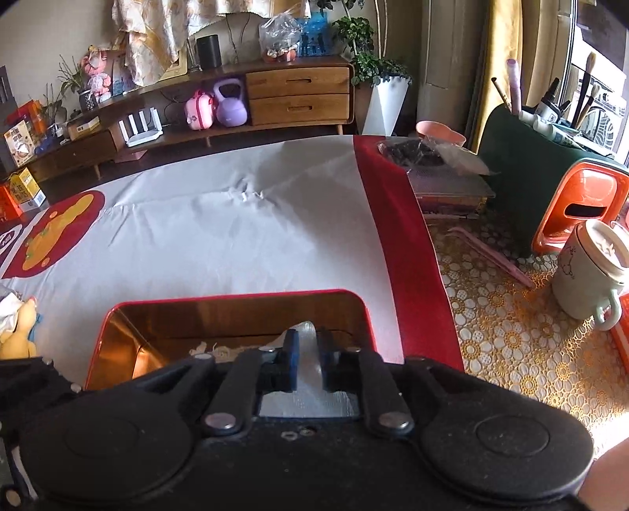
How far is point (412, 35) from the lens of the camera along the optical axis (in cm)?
111.7

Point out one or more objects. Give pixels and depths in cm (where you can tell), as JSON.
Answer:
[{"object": "gold-patterned lace table cover", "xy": [507, 330]}, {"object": "red tin", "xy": [236, 298], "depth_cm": 18.2}, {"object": "white face mask", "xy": [307, 393]}]

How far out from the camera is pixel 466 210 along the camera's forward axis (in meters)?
0.320

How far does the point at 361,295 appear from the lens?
251 mm

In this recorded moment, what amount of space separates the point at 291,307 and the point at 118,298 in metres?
0.204

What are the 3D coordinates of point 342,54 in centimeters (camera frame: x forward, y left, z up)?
(128.6, -18.4, 117.1)

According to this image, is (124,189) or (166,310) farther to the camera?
(124,189)

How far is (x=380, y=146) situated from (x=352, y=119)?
1230 millimetres

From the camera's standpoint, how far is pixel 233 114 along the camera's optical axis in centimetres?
131.8

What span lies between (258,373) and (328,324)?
12.2cm

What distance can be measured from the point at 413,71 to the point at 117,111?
5.649 feet

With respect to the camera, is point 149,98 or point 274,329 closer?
point 274,329

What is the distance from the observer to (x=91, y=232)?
345 millimetres

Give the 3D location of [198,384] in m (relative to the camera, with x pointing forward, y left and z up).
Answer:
(0.072, 0.030, -0.032)

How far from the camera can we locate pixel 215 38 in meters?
1.191

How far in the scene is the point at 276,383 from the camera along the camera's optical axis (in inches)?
3.63

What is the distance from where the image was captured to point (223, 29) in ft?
3.934

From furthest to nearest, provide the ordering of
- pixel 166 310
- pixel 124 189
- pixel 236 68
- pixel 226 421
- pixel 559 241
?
1. pixel 236 68
2. pixel 124 189
3. pixel 559 241
4. pixel 166 310
5. pixel 226 421
